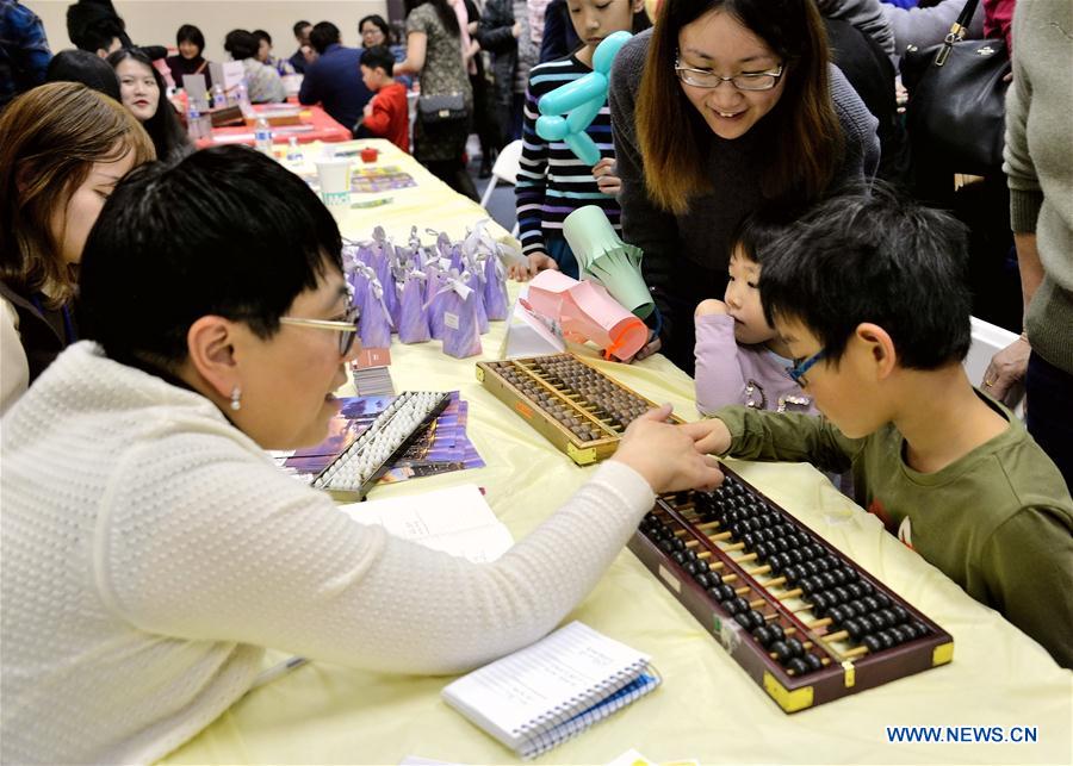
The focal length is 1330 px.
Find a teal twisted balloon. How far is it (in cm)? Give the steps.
Pixel: (580, 103)
Endpoints: (562, 141), (615, 32)
Apparent span = sqrt((615 - 562)^2 + (141 - 32)^2) = 121 px
Physical span: about 18.4 cm
Depth = focal length * physical span / apparent span = 1330 * 18.4 / 121 = 202.2 cm
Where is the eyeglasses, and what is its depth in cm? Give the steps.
Pixel: (733, 80)
Endpoints: (675, 73), (777, 80)
Apparent span = sqrt((777 - 675)^2 + (80 - 73)^2) = 102 px
Physical span: about 12.3 cm
Depth = focal length * physical span / apparent span = 1330 * 12.3 / 102 = 160.4 cm
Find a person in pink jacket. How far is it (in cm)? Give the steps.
Pixel: (744, 332)
Endpoints: (744, 404), (749, 216)
Apparent span = sqrt((749 - 744)^2 + (404 - 216)^2) = 188 px
Physical span: about 23.8 cm
Depth = focal length * physical span / apparent span = 1330 * 23.8 / 188 = 168.4 cm
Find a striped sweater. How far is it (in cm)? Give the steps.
Pixel: (556, 163)
Endpoints: (544, 249), (563, 58)
Apparent span = sqrt((563 - 544)^2 + (249 - 58)^2) = 192 px
Physical span: about 32.5 cm
Depth = focal length * physical span / apparent span = 1330 * 32.5 / 192 = 225.1 cm
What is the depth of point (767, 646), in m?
1.17
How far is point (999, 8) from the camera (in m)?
2.02
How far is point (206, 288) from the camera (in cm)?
109.8
